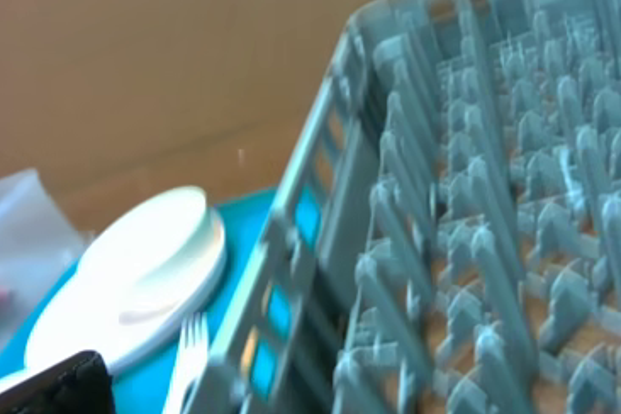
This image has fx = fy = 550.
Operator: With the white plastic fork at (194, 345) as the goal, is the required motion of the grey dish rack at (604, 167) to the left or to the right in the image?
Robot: left
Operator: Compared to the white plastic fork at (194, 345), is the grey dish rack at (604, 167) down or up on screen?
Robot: up
